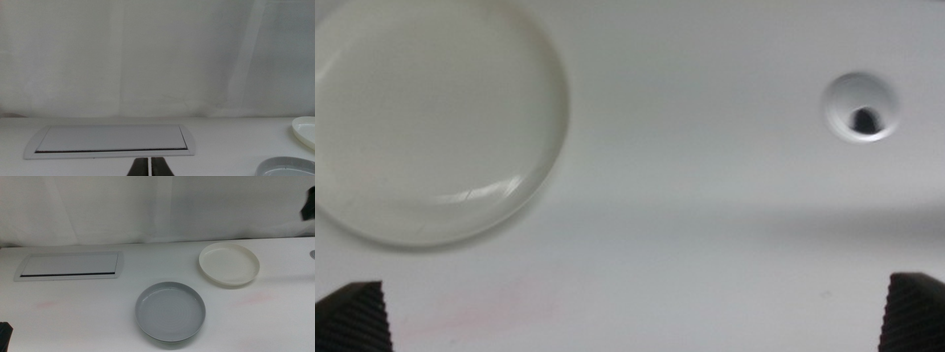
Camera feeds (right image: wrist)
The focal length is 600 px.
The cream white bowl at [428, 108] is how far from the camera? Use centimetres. approximately 41.1 cm
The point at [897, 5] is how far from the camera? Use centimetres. approximately 49.2 cm
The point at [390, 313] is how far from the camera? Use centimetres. approximately 37.2 cm
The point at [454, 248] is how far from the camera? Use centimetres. approximately 38.8 cm
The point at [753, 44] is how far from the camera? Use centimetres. approximately 46.4 cm
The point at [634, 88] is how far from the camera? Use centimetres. approximately 43.8 cm
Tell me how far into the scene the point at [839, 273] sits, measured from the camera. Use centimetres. approximately 42.4 cm
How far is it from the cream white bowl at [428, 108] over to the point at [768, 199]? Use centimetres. approximately 24.8 cm
